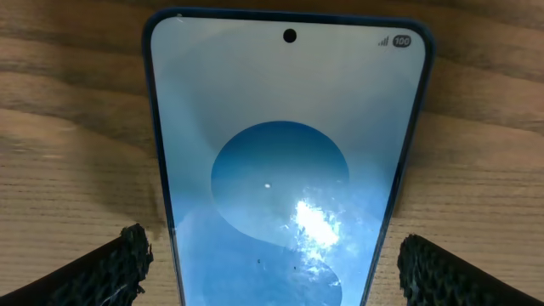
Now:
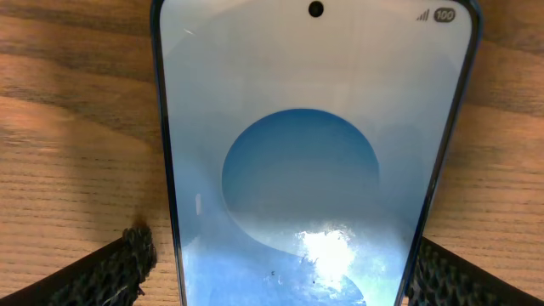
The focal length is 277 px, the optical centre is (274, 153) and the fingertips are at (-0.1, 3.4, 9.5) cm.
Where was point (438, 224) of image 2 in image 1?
[405, 215]
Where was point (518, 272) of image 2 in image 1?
[474, 254]
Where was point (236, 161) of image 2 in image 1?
[224, 166]
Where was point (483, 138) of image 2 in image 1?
[441, 142]
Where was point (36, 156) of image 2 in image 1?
[40, 162]
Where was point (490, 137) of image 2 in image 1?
[447, 141]
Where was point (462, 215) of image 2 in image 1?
[425, 207]
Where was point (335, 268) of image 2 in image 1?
[313, 255]
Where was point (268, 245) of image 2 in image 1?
[254, 237]
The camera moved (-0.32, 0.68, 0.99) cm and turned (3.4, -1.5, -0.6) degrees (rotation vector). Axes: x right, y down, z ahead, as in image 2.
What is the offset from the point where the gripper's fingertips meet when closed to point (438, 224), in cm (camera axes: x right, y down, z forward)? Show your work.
In image 1: (405, 215)
Lens distortion: small
Corrected for the turn = (405, 215) rotated by (-3.4, 1.5, 0.6) degrees = (415, 235)
Parallax in x = 415 - 438 = -23 px
Pixels from centre = 415 - 274 = 141 px
Depth = (focal length * move right - pixels from centre * move ahead) / parallax = (277 * (-0.32) - 141 * 0.99) / (-23) = (-88.64 - 139.59) / (-23) = -228.23 / (-23) = 9.9 cm
Right of the camera = (x - centre x) * depth / focal length = (438 - 274) * 9.9 / 277 = 5.9 cm
Down from the camera = (y - centre y) * depth / focal length = (224 - 153) * 9.9 / 277 = 2.5 cm
From the fingertips = (right, down, depth) - fingertips = (5.9, 2.5, 9.9) - (-0.1, 3.4, 9.5) = (6.0, -0.9, 0.4) cm
Would closing now pinch that exact spot? no
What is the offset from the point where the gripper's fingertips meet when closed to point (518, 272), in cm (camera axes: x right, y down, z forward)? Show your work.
In image 1: (474, 254)
Lens distortion: small
Corrected for the turn = (474, 254) rotated by (-3.4, 1.5, 0.6) degrees = (489, 278)
Parallax in x = 489 - 518 = -29 px
Pixels from centre = 489 - 274 = 215 px
Depth = (focal length * move right - pixels from centre * move ahead) / parallax = (277 * (-0.32) - 215 * 0.99) / (-29) = (-88.64 - 212.85) / (-29) = -301.49 / (-29) = 10.4 cm
Right of the camera = (x - centre x) * depth / focal length = (518 - 274) * 10.4 / 277 = 9.2 cm
Down from the camera = (y - centre y) * depth / focal length = (272 - 153) * 10.4 / 277 = 4.5 cm
From the fingertips = (right, down, depth) - fingertips = (9.2, 4.5, 10.4) - (-0.1, 3.4, 9.5) = (9.3, 1.1, 0.9) cm
Would closing now pinch that exact spot? no
